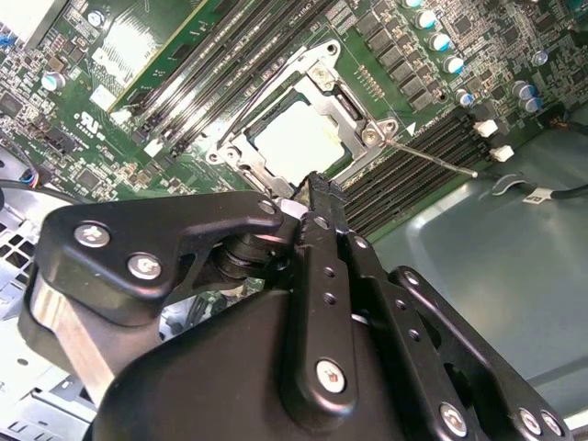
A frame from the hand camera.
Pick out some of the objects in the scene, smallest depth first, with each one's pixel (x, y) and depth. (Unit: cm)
1. black cable: [582, 191]; 17.5 cm
2. green motherboard: [118, 99]; 17.6 cm
3. blue silver capacitor: [426, 18]; 17.9 cm
4. blue silver capacitor: [438, 41]; 18.4 cm
5. black memory slot: [261, 14]; 18.4 cm
6. black memory slot: [276, 21]; 18.6 cm
7. blue silver capacitor: [452, 64]; 18.9 cm
8. black cable: [582, 129]; 19.0 cm
9. blue silver capacitor: [522, 90]; 19.7 cm
10. blue silver capacitor: [464, 98]; 19.8 cm
11. blue silver capacitor: [532, 105]; 20.0 cm
12. black cable: [12, 144]; 22.6 cm

